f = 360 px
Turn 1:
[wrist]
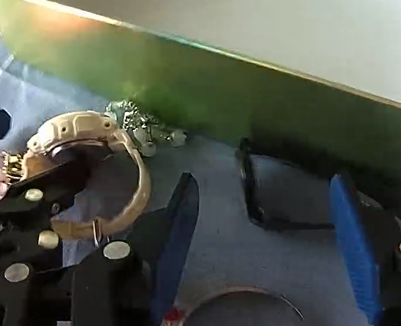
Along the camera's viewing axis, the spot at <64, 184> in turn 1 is 15.8 cm out.
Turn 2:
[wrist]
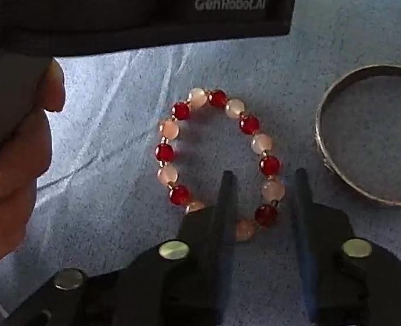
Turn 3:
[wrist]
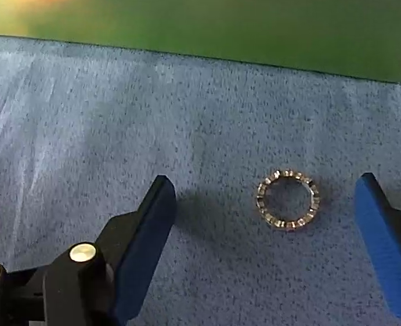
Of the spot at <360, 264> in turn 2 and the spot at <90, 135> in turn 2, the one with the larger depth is the spot at <90, 135> in turn 2.
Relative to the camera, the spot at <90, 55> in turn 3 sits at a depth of 16.9 cm.
